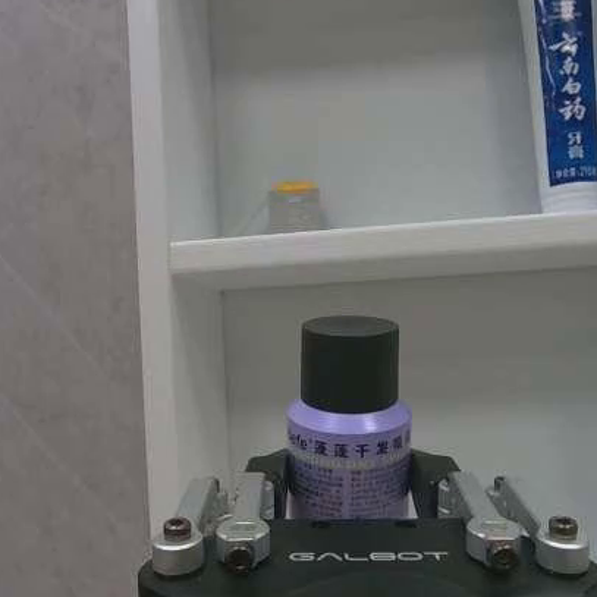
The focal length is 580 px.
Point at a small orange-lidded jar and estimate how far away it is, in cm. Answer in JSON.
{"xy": [295, 207], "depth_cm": 35.4}
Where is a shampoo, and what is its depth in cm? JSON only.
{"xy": [348, 424], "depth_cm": 18.1}
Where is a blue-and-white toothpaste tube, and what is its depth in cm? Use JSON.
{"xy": [565, 94], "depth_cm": 32.5}
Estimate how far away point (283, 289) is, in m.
0.394
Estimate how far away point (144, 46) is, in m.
0.308
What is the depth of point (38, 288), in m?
0.432
